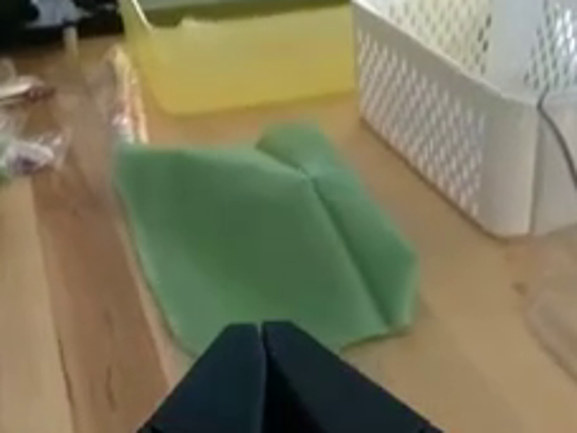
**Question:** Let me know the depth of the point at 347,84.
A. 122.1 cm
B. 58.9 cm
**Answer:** B

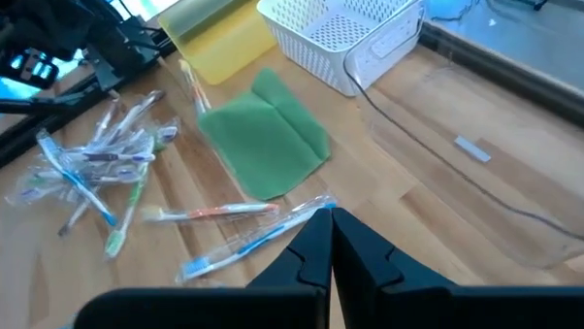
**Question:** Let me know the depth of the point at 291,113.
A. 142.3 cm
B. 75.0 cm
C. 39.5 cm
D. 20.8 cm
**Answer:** C

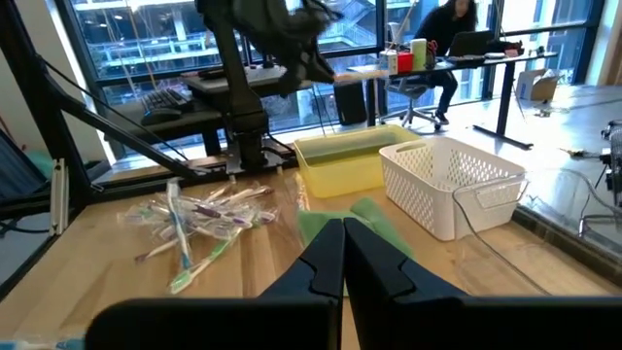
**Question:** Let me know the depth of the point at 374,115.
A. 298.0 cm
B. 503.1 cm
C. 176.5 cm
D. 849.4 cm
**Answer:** A

